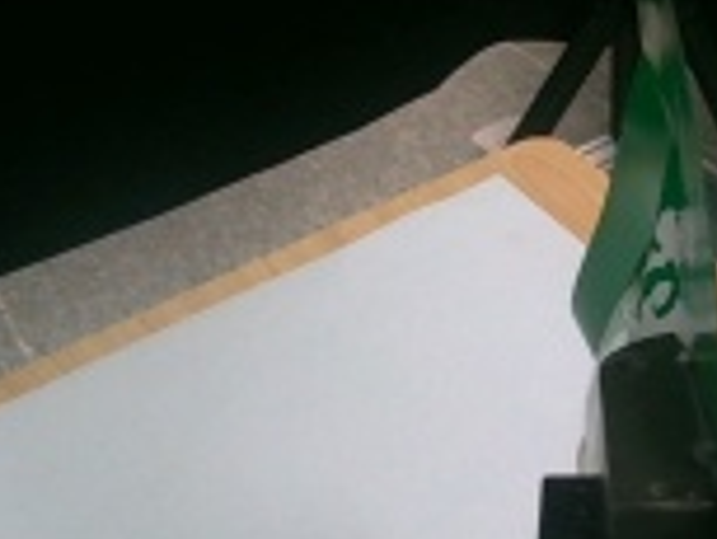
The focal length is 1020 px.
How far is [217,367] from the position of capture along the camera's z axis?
0.541 metres

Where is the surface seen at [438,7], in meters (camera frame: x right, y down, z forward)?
(0.118, -0.367, 1.477)

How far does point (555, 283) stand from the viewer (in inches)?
21.63

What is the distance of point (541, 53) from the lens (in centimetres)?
189.4

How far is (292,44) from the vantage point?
4.583 ft

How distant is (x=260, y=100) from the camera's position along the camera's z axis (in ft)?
4.704

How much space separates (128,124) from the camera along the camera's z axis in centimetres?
134.3

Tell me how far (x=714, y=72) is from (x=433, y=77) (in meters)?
0.419

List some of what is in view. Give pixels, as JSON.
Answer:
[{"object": "packet", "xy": [644, 152]}]

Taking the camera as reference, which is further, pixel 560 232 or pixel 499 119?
pixel 499 119

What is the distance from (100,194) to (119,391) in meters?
0.888

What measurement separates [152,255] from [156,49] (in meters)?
0.408

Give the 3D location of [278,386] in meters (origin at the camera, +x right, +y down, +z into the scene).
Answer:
(-0.037, 0.059, 0.525)

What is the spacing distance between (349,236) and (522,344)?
147 millimetres

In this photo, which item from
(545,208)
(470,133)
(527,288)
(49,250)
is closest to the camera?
(527,288)

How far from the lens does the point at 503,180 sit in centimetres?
61.7

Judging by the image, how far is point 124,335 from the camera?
58.6 centimetres
